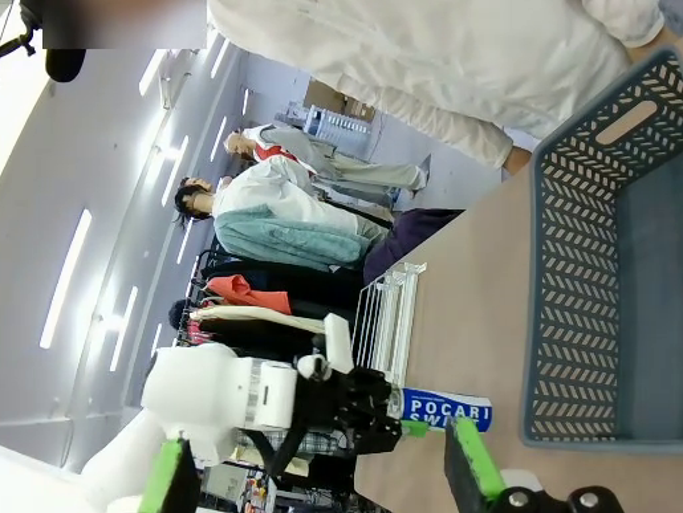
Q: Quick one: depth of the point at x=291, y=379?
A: I'd estimate 21.8in.
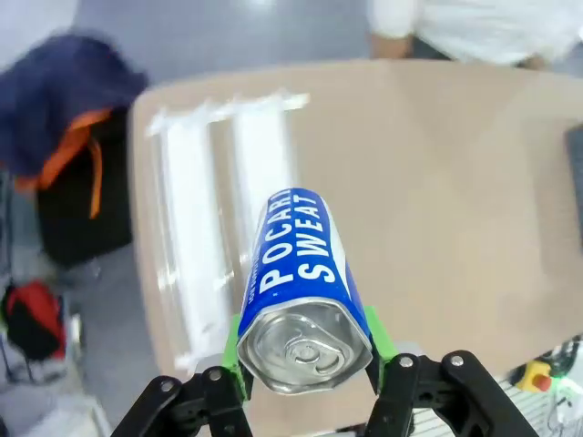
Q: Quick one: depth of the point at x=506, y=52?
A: I'd estimate 18.9in.
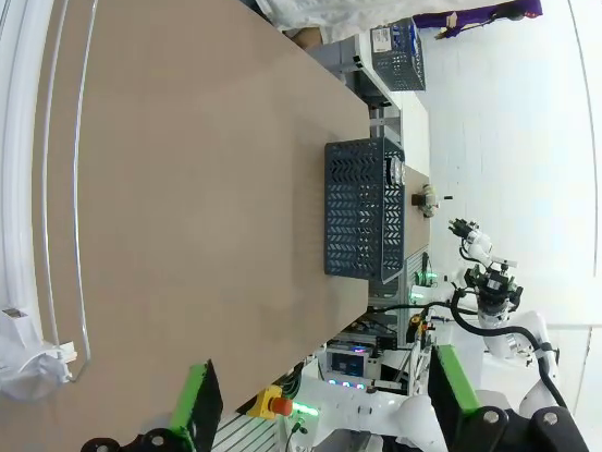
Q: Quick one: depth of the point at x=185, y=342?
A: I'd estimate 17.4in.
